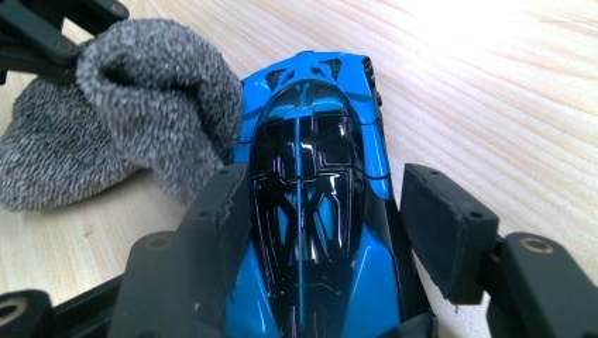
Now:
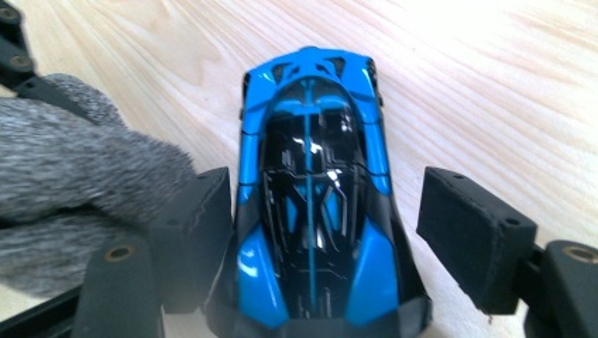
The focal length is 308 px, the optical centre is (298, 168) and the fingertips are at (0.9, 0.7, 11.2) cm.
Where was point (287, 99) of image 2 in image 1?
[281, 104]
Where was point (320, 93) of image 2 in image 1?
[315, 96]
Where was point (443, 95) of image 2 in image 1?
[450, 97]
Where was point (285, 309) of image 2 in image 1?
[275, 329]
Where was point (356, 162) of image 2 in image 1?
[350, 165]
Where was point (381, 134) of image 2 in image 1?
[379, 135]
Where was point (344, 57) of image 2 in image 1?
[341, 58]
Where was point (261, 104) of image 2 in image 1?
[255, 112]
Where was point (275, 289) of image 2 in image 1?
[264, 306]
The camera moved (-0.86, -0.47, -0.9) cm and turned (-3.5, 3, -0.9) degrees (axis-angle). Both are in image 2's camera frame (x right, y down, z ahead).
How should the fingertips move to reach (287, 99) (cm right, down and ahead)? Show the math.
Match in image 1: (281, 104)
Lens distortion: small
Corrected for the turn = (281, 104) rotated by (3.5, -3, 0.9) degrees = (266, 83)
Shift in x = 266 - 287 = -21 px
Pixels from centre = 266 - 298 = -32 px
Depth = (focal length · move right - pixels from centre · move ahead) / shift = (308 · (-0.86) - (-32) · (-0.9)) / (-21) = (-264.88 - 28.8) / (-21) = -293.68 / (-21) = 14.0 cm
Right of the camera = (x - centre x) · depth / focal length = (287 - 298) · 14.0 / 308 = -0.5 cm
Down from the camera = (y - centre y) · depth / focal length = (99 - 168) · 14.0 / 308 = -3.1 cm
Offset = (right, down, depth) - fingertips = (-0.5, -3.1, 14.0) - (0.9, 0.7, 11.2) = (-1.4, -3.8, 2.8) cm
Between the fingers? no
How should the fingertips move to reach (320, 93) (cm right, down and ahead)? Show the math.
Match in image 1: (315, 96)
Lens distortion: small
Corrected for the turn = (315, 96) rotated by (3.5, -3, 0.9) degrees = (300, 76)
Shift in x = 300 - 320 = -20 px
Pixels from centre = 300 - 298 = 2 px
Depth = (focal length · move right - pixels from centre · move ahead) / shift = (308 · (-0.86) - 2 · (-0.9)) / (-20) = (-264.88 - (-1.8)) / (-20) = -263.08 / (-20) = 13.2 cm
Right of the camera = (x - centre x) · depth / focal length = (320 - 298) · 13.2 / 308 = 0.9 cm
Down from the camera = (y - centre y) · depth / focal length = (93 - 168) · 13.2 / 308 = -3.2 cm
Offset = (right, down, depth) - fingertips = (0.9, -3.2, 13.2) - (0.9, 0.7, 11.2) = (0.0, -3.9, 2.0) cm
Between the fingers? no
